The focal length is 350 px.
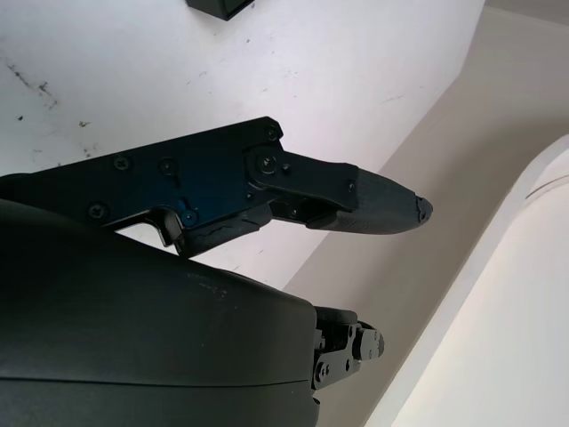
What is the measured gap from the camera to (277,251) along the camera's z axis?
56.2 cm

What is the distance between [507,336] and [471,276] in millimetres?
192

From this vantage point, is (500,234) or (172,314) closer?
(172,314)

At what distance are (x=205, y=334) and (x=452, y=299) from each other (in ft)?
2.014

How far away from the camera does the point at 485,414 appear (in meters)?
0.634

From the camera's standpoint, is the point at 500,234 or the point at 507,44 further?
the point at 507,44

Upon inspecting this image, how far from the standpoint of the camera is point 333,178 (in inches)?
3.82

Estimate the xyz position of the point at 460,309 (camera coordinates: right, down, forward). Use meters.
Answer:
(0.291, 0.163, 0.598)

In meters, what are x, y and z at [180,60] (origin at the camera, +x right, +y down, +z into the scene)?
(-0.078, -0.108, 0.243)

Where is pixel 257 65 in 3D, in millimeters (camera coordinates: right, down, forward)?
(-30, -130, 304)

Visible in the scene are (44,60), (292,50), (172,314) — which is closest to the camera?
(172,314)

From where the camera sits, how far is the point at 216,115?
0.298 m

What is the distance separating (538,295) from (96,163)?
89.3 centimetres

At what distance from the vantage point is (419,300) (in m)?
0.728

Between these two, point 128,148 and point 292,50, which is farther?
point 292,50

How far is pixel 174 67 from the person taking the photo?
0.795 ft

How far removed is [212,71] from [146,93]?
2.27 inches

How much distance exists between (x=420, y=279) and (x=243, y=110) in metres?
0.580

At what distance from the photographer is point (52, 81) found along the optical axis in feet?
0.621

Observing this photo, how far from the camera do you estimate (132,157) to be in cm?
7.4

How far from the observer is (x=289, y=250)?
1.970 ft

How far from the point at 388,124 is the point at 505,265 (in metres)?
0.401

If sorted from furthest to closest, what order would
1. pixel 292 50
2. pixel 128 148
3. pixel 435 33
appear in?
pixel 435 33 > pixel 292 50 > pixel 128 148
